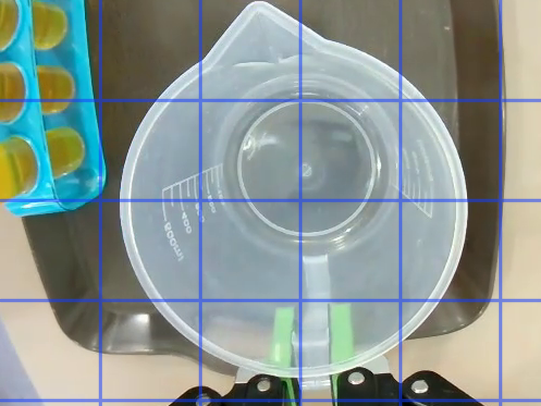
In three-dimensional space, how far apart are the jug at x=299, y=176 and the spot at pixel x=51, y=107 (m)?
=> 0.135 m
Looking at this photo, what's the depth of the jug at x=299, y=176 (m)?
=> 0.201 m
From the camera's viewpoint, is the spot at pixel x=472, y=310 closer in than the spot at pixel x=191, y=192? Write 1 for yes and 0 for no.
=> 0
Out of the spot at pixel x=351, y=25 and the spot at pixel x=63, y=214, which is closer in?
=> The spot at pixel x=351, y=25
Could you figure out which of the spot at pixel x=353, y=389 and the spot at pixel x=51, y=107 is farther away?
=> The spot at pixel x=51, y=107
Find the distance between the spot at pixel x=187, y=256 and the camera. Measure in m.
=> 0.129 m
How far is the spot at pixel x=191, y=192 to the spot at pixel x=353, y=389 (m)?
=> 0.088 m
